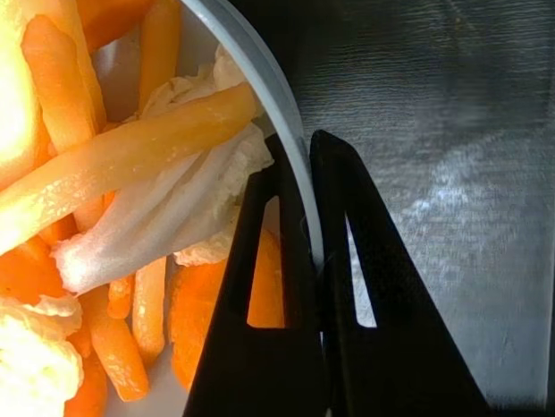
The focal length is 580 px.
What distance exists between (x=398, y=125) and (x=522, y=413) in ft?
0.372

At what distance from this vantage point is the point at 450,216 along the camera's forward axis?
18.4 cm

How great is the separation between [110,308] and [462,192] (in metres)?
0.111

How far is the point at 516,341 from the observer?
0.197 meters

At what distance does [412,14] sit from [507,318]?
4.09 inches

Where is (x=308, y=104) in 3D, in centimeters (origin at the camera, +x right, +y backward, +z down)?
(1.0, -17.7, -3.2)

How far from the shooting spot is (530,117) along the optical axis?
6.63 inches

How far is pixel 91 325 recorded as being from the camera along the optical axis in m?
0.133

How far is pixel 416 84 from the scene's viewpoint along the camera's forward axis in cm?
17.0

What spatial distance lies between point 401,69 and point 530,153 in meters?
0.046

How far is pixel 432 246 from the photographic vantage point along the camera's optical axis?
189 mm

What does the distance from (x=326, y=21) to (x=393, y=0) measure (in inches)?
0.80

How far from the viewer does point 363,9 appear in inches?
6.51

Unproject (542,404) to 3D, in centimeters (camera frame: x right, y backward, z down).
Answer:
(9.2, -20.6, 6.8)

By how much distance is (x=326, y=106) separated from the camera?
0.579 ft

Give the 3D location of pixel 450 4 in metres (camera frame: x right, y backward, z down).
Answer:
(0.049, -0.160, -0.058)

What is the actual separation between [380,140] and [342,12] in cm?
4.0

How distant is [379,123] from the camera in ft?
0.577
